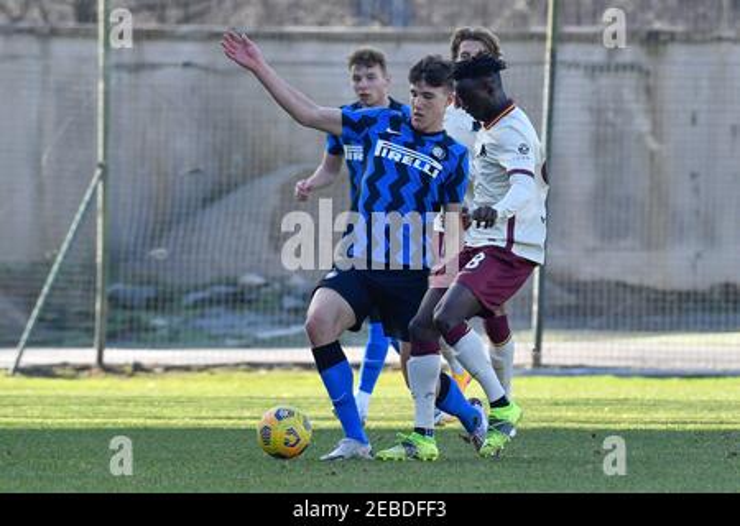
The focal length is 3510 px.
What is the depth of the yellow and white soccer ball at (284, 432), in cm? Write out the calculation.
Edge pixels: (256, 432), (312, 432)
Real span ≈ 28.2 cm
Apparent span = 312 - 256 = 56 px
Depth = focal length · real span / apparent span = 3510 · 28.2 / 56 = 1767.5 cm
